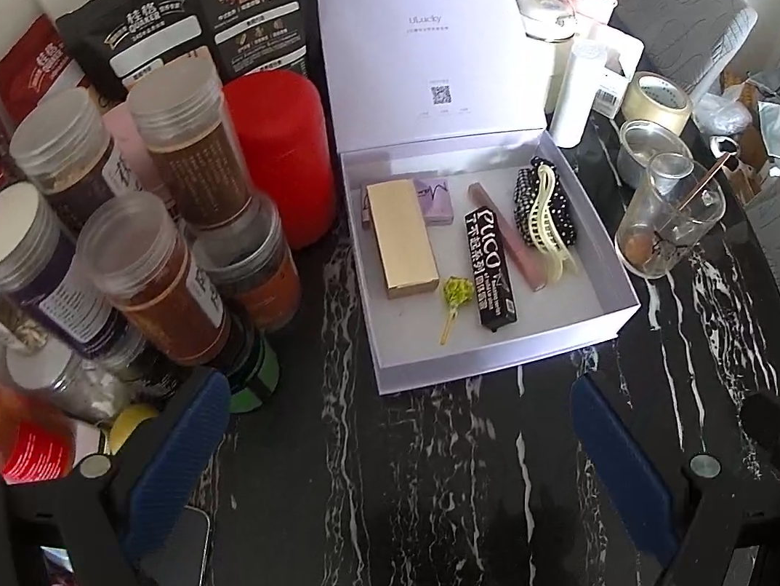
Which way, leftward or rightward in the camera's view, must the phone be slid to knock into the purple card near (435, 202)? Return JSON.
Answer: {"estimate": "rightward"}
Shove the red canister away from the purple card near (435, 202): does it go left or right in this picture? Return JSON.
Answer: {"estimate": "left"}
